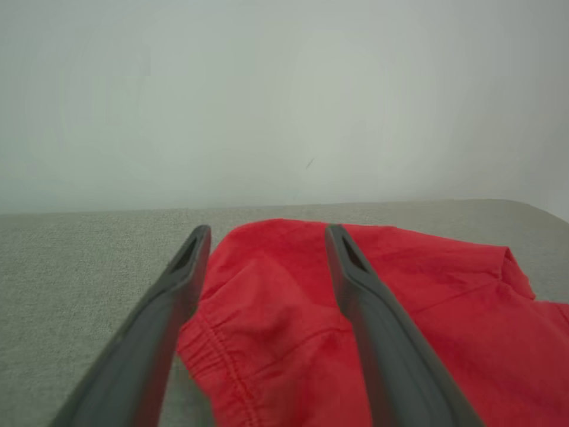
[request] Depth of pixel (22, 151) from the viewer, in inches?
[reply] 13.8 in
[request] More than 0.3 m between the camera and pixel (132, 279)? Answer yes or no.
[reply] no
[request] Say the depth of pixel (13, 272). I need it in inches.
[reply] 7.4 in
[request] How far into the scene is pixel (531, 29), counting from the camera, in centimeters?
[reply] 52.6 cm
